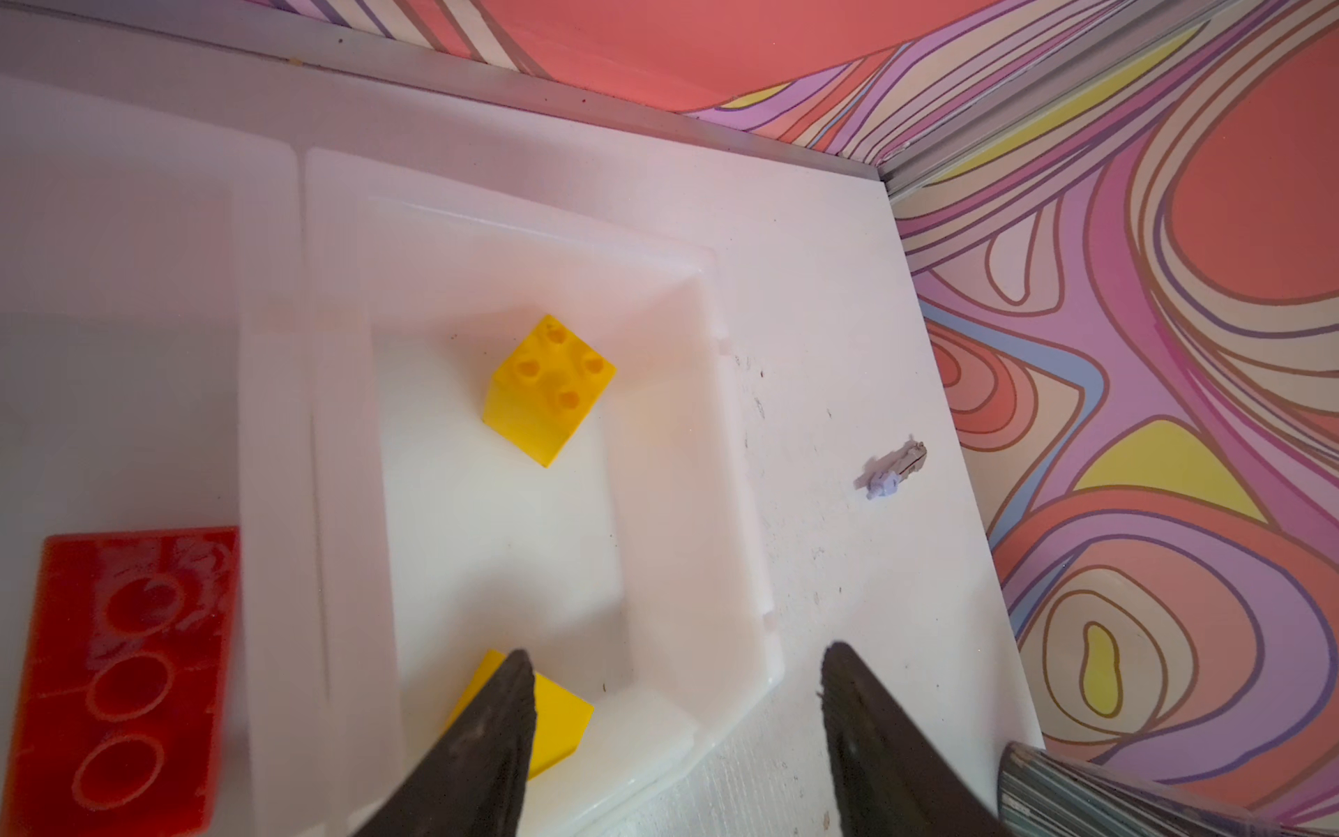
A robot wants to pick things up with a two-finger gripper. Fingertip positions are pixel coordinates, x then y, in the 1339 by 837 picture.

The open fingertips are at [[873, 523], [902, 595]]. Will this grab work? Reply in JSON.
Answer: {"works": false, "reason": "misses"}

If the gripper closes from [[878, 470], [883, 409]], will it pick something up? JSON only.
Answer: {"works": false, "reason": "finger_hits_object"}

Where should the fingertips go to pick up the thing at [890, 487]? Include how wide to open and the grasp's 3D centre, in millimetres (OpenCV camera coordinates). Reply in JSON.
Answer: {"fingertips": [[865, 465], [886, 507]], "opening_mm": 37, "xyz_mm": [154, 53, 352]}

